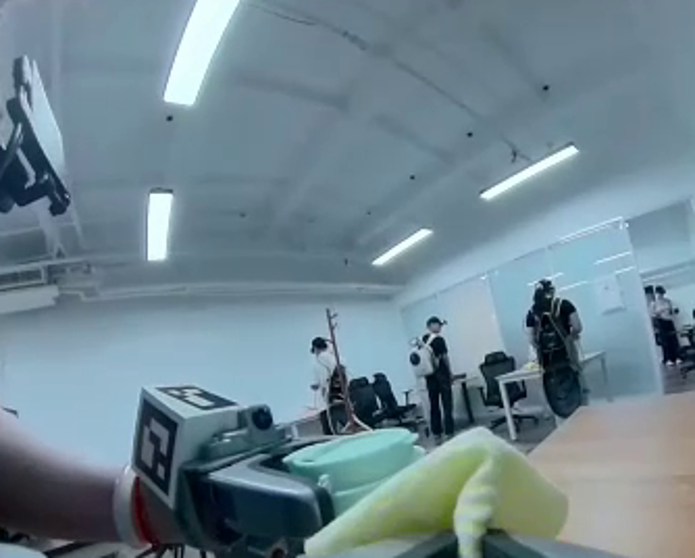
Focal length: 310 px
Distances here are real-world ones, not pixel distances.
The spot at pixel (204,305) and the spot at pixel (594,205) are 563 cm apart.
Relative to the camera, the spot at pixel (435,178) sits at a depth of 458 cm.
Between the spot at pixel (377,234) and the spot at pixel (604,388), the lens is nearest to the spot at pixel (604,388).
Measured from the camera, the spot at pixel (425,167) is 447 cm away.
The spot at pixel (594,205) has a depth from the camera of 340 cm.
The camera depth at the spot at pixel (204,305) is 494 cm.
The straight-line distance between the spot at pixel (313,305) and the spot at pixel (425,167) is 286 cm.
